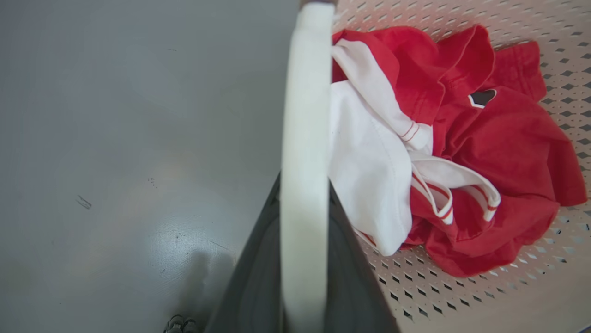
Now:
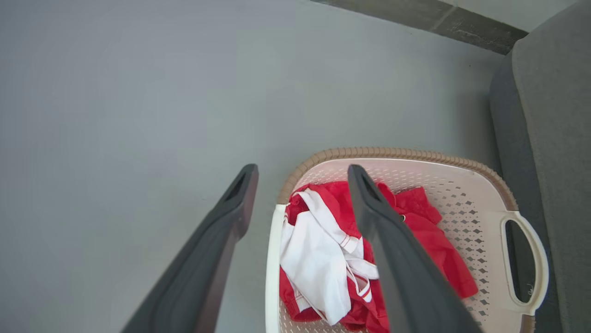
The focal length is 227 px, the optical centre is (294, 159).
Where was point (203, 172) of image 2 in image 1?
[165, 25]
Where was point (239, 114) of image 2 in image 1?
out of view
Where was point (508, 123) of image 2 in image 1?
out of view
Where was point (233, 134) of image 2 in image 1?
out of view
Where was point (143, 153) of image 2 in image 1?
[100, 11]
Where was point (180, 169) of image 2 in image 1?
[141, 23]
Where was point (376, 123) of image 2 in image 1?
out of view
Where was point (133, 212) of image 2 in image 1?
[110, 70]
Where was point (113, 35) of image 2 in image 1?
out of view
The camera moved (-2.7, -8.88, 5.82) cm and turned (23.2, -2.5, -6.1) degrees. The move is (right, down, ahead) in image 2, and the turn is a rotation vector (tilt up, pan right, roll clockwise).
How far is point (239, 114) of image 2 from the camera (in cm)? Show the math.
Match in image 1: out of view, so can't triangulate
Estimated depth ≈ 36.1 cm
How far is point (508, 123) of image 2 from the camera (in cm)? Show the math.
Match in image 1: out of view, so can't triangulate
Estimated depth ≈ 36.1 cm
